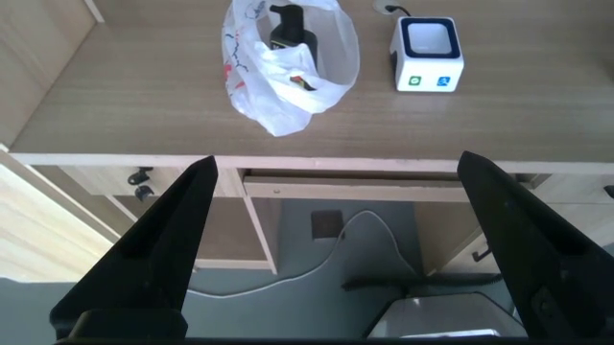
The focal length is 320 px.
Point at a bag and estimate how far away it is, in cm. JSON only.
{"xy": [271, 76], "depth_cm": 36.9}
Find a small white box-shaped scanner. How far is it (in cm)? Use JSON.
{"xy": [425, 46], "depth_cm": 47.8}
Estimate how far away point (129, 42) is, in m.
0.586
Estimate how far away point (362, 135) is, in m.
0.458
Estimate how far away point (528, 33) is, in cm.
59.3
